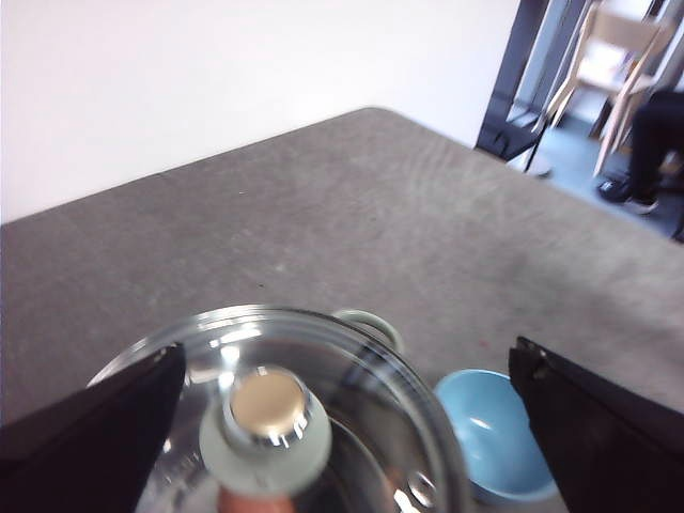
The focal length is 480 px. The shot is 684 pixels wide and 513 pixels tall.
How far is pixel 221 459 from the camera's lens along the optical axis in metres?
0.26

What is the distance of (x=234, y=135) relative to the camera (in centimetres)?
85.9

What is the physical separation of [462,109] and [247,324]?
1322mm

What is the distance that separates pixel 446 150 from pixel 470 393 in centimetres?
62.1

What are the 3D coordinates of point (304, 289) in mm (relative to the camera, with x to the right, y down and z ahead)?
(-57, 40, 608)

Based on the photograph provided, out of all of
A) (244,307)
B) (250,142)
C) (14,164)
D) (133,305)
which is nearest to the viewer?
(244,307)

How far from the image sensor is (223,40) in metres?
0.74

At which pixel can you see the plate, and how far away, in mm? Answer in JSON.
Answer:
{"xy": [494, 433], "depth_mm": 465}

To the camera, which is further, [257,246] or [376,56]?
[376,56]

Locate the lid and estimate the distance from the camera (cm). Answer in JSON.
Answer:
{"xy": [353, 374], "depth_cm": 37.2}

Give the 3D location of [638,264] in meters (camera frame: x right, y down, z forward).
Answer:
(0.441, 0.011, 0.745)

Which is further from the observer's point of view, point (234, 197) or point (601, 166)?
point (601, 166)

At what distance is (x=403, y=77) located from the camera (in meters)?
1.17

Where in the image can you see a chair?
(622, 33)

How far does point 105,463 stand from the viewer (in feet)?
0.31

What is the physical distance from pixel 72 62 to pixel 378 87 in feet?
2.22

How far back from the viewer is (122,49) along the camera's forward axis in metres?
0.63

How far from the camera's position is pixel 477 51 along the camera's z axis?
1.39 m

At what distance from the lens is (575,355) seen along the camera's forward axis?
0.58m

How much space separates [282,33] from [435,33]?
50.3 centimetres
